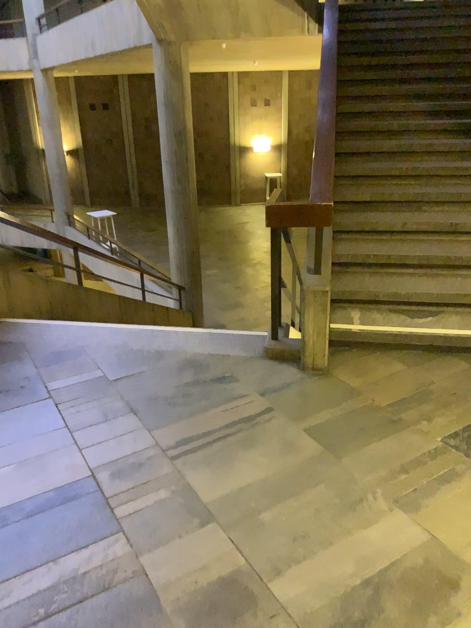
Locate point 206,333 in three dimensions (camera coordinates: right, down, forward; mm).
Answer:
(-183, 171, 3338)

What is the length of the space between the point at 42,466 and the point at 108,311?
6.70 feet

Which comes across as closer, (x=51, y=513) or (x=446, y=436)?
(x=51, y=513)

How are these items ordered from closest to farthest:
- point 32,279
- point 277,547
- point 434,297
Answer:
point 277,547 → point 434,297 → point 32,279

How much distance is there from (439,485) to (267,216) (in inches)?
57.7

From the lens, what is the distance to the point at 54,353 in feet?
10.2

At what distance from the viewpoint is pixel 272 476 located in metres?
2.08

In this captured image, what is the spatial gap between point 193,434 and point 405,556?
1.02 meters

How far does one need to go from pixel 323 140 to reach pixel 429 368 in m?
1.43

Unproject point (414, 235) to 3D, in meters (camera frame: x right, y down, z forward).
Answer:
(1.29, -0.51, 3.72)

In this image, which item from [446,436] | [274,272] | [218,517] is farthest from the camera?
[274,272]

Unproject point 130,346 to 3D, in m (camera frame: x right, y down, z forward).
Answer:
(-0.64, 0.24, 3.20)

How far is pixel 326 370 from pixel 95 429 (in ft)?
4.10

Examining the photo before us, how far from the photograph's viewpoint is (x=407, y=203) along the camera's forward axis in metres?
3.98

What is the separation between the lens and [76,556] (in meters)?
1.74

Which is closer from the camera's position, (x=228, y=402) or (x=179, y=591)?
(x=179, y=591)

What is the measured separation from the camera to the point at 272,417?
8.09ft

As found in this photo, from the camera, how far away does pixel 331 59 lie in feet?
12.7

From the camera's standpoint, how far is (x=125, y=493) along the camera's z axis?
6.59 feet

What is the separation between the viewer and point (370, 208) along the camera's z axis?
395 centimetres

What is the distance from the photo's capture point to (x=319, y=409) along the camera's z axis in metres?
2.51

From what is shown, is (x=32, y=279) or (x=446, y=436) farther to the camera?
(x=32, y=279)

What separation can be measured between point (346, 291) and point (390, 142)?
1.87 meters
